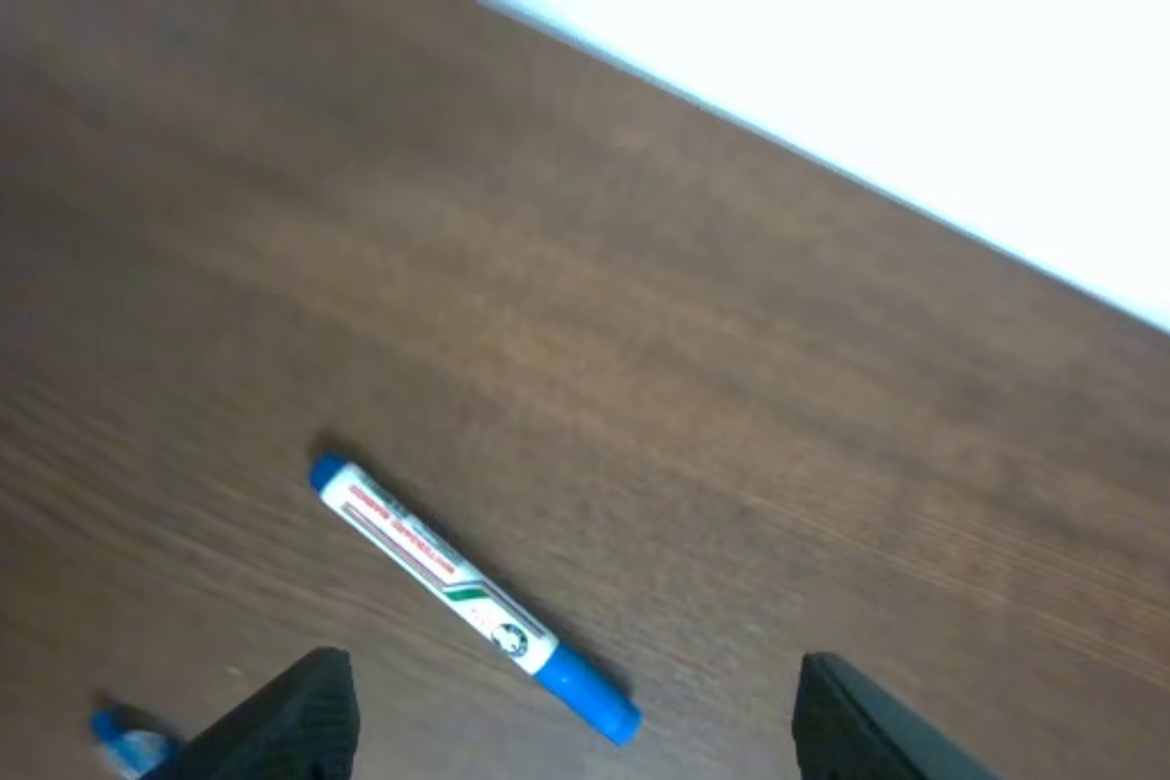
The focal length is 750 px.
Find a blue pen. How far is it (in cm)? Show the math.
Position in the image: (347, 489)
Opposite edges: (318, 464), (632, 733)
Apparent size = √((632 − 318)² + (733 − 464)²) = 413 px
Real size ≈ 14.0 cm
Depth = focal length × real size / apparent size = 750 × 14.0 / 413 = 25.4 cm
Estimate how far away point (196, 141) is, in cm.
27.4
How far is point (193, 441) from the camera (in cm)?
25.6
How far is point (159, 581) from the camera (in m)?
0.247
